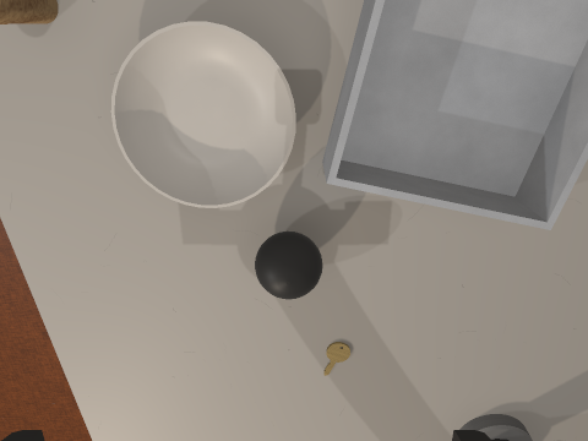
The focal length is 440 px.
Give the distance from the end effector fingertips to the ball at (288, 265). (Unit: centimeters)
The gap is 29.4 centimeters.
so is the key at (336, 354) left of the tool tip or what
No.
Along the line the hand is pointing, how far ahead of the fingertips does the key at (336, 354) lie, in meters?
0.344 meters ahead.
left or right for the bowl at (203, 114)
Confirmed: left.
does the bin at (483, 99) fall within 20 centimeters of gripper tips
No.
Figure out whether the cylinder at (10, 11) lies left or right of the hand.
Left, judging by the image.
